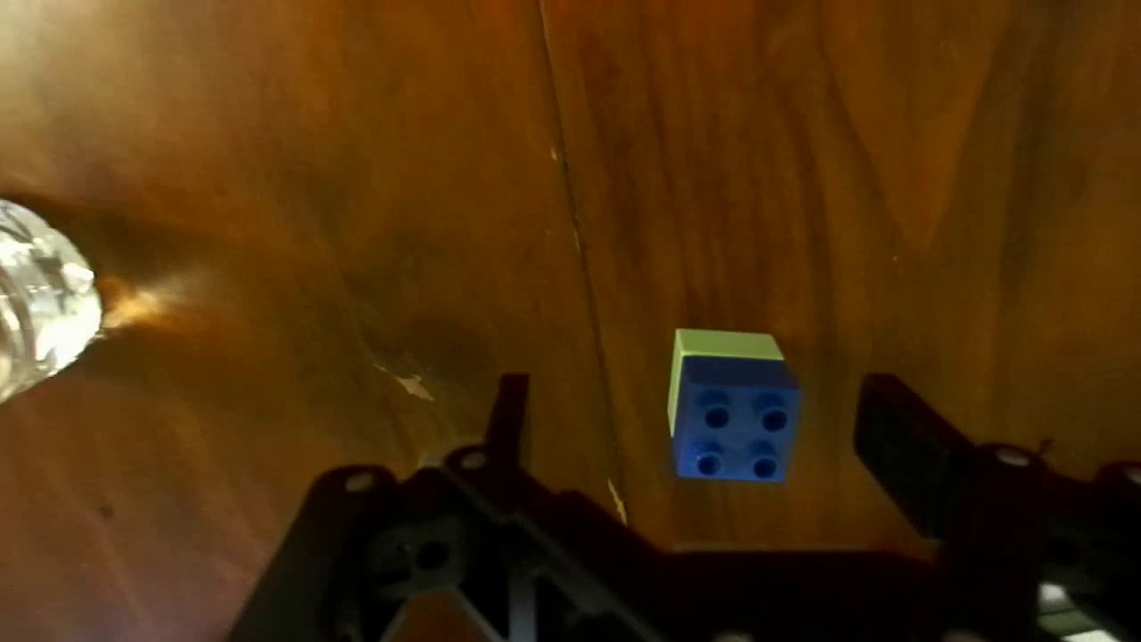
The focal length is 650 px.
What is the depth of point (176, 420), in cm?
24.7
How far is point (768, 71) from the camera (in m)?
0.185
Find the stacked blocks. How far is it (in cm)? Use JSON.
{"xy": [736, 432], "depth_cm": 19.0}
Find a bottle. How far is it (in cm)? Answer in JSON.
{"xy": [45, 303], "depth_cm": 20.3}
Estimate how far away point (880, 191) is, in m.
0.198
